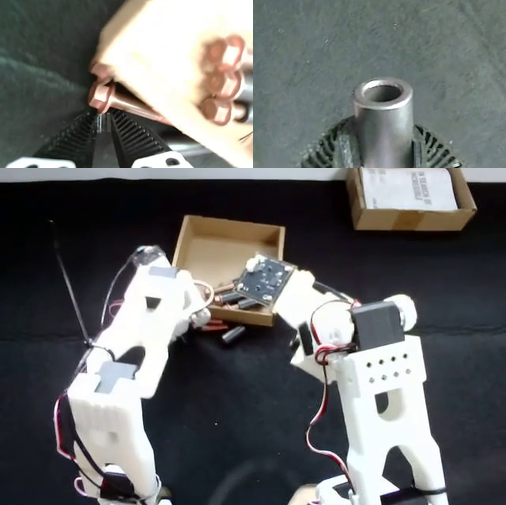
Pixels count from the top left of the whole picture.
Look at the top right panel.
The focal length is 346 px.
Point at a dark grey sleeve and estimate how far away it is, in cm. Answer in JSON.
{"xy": [383, 126], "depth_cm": 11.4}
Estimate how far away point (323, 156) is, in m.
0.11
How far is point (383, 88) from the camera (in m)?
0.13
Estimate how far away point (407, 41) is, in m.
0.29
